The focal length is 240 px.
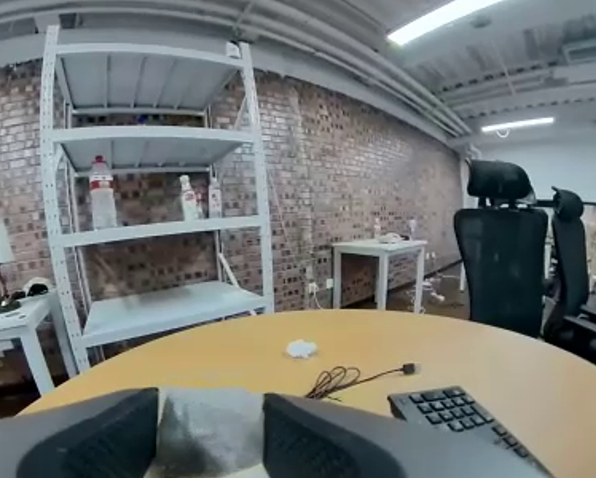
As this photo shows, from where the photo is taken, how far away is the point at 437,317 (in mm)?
558

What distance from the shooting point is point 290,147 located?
1986 millimetres

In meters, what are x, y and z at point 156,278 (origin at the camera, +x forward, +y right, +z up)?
(1.343, -0.889, -0.236)

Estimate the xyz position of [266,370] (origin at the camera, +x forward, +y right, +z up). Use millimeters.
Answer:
(348, -40, -207)

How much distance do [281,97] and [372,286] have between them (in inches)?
79.93

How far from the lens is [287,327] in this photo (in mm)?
522

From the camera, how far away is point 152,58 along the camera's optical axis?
0.826 metres

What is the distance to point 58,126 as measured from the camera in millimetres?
944

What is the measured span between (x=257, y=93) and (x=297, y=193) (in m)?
0.854

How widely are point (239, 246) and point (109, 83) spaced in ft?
4.257

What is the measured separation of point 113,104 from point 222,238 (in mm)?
1108

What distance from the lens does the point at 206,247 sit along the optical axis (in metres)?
1.549

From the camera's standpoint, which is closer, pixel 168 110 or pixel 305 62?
pixel 168 110

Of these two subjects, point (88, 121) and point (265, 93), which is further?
point (265, 93)

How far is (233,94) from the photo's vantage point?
5.473ft

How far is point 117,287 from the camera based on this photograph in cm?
118.7

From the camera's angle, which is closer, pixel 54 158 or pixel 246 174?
pixel 54 158

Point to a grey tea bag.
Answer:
(209, 442)
